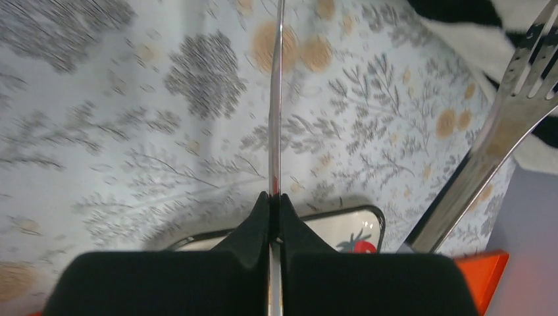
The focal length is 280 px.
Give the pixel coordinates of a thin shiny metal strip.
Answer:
(276, 99)

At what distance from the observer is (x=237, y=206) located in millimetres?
254

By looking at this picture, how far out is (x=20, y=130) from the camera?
0.167 meters

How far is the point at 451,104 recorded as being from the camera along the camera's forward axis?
0.359 m

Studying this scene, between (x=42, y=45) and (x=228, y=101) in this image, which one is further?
(x=228, y=101)

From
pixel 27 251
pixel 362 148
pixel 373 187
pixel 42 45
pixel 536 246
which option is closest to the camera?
pixel 42 45

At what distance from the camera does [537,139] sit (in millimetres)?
370

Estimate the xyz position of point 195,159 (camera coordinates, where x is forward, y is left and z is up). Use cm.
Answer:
(22.3, 6.7, 0.1)

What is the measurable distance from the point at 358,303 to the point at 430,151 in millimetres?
386

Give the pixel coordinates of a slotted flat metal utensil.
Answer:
[510, 112]

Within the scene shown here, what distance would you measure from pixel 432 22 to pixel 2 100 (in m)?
0.290

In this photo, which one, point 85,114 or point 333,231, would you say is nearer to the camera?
point 85,114

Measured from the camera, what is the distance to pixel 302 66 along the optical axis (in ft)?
0.797

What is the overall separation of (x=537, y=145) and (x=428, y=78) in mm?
207

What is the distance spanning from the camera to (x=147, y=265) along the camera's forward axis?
0.032 meters

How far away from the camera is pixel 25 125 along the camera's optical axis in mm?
167

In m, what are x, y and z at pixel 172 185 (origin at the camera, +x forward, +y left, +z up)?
(0.221, 0.084, -0.019)

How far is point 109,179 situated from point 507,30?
275 millimetres

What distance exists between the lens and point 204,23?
0.645 ft
